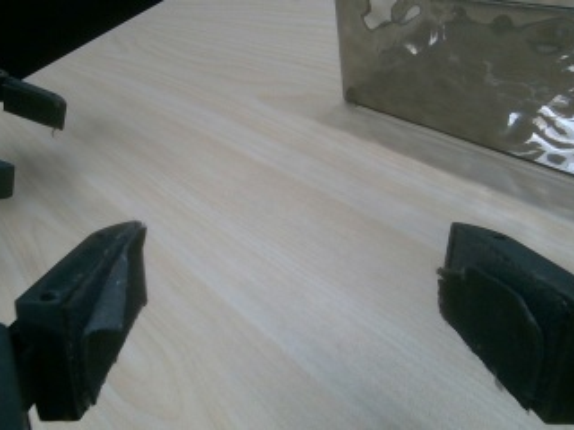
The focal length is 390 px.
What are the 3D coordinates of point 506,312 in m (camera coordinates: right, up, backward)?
(0.042, -0.019, -0.078)

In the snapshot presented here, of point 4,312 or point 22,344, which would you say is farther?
point 4,312

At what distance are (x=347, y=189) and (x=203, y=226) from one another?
0.083 m

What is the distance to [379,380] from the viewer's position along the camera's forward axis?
0.490ft

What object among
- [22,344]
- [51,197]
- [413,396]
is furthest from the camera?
[51,197]

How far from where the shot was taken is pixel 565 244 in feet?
0.579

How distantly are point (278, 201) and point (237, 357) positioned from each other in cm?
9.0

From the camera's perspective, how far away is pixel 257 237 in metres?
0.206

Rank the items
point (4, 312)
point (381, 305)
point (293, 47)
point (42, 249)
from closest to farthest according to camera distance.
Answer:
point (381, 305)
point (4, 312)
point (42, 249)
point (293, 47)

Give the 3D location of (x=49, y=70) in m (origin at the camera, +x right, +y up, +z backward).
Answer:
(-0.264, 0.161, -0.411)

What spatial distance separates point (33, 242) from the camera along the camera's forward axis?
9.19 inches

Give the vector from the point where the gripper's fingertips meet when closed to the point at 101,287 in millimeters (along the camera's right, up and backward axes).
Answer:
(-35, -5, 41)

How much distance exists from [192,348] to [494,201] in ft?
0.522

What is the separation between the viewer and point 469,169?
213 mm

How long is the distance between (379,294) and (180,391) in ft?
0.309

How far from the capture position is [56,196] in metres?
0.260

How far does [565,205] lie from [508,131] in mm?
43

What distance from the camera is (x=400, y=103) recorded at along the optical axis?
0.235 m

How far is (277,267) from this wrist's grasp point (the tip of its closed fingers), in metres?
0.081

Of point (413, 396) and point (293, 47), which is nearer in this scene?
point (413, 396)

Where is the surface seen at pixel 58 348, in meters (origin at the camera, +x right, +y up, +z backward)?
(-0.038, -0.022, -0.061)

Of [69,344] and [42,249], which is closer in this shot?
[69,344]

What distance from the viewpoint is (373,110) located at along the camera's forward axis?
0.256 m

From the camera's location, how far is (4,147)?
315 millimetres

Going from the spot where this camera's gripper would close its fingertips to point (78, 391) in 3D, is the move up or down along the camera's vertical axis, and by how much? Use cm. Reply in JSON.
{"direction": "down", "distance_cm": 2.2}

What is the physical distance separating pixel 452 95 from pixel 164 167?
180 mm

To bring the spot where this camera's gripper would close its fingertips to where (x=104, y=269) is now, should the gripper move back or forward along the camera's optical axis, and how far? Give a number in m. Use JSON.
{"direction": "back", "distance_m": 0.039}
